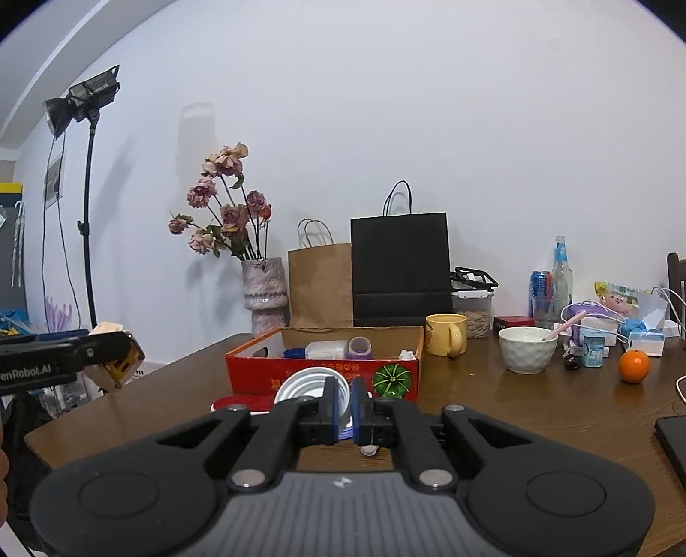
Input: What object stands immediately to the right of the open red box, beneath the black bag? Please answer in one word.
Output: Mug
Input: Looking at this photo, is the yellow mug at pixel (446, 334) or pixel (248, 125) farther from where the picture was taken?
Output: pixel (248, 125)
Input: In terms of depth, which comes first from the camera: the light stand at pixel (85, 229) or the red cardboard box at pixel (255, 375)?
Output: red cardboard box
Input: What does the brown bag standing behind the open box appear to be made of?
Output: Brown paper
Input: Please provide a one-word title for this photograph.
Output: Tabletop
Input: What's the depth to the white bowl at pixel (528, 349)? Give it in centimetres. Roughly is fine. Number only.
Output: 48
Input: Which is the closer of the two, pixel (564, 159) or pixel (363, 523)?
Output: pixel (363, 523)
